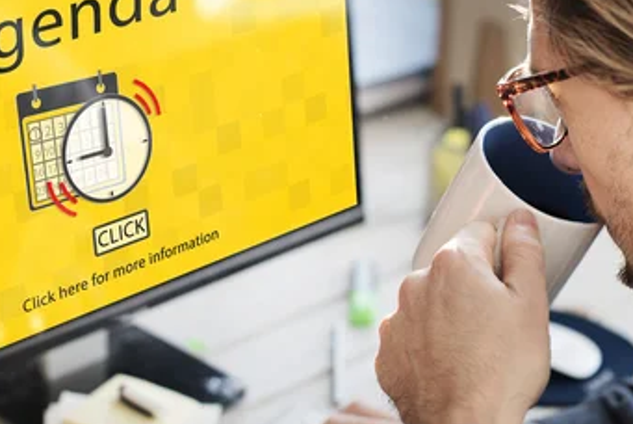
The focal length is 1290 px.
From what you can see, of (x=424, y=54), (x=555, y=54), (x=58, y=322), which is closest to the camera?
(x=555, y=54)

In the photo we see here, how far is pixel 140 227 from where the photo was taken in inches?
47.3

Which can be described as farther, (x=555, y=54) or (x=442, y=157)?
(x=442, y=157)

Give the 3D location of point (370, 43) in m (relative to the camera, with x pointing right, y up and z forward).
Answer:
(0.09, 0.27, 2.05)

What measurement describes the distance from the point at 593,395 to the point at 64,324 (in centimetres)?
55

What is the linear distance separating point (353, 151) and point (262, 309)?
0.25 m

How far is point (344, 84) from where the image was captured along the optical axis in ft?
4.28

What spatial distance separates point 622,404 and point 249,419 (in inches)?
14.4

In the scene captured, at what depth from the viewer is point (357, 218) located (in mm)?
1362

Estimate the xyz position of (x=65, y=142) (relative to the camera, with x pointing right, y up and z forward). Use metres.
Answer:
(-0.22, 0.06, 1.12)

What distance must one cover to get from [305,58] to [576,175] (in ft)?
0.94

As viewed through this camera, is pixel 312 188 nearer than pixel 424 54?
Yes

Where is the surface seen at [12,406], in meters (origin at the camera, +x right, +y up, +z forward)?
(-0.30, -0.19, 1.30)

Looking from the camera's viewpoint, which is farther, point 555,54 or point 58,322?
point 58,322

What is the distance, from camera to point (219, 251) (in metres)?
1.27

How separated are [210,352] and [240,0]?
1.34 feet

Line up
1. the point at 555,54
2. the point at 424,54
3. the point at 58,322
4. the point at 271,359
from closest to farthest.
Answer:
the point at 555,54 → the point at 58,322 → the point at 271,359 → the point at 424,54

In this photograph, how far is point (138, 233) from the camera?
1.20 meters

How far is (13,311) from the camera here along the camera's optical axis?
1.14 meters

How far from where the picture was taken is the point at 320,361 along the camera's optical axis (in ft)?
4.59

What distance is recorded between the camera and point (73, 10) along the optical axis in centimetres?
109

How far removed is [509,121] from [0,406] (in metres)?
0.58

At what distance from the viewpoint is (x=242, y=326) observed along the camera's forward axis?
1460 mm
